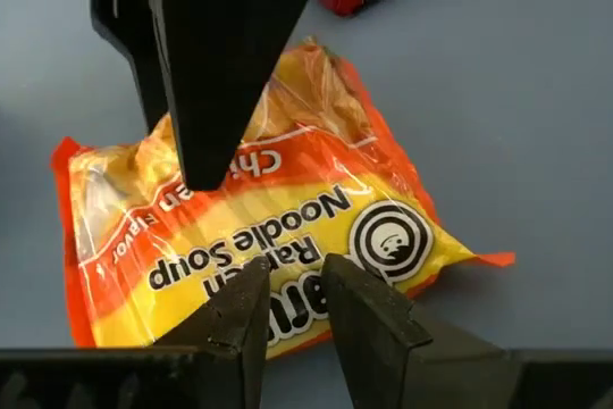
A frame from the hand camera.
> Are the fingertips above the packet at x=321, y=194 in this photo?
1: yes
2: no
2
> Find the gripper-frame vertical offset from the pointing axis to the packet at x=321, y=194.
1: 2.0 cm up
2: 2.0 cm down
1
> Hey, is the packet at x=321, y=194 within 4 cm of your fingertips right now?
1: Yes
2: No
1
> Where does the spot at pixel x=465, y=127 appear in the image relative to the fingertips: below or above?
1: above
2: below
1
